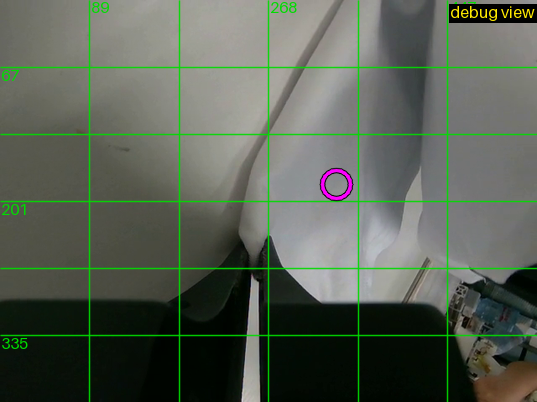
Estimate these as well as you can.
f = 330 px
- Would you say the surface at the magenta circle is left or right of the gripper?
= right
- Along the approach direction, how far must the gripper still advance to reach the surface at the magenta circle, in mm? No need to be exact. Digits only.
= 37
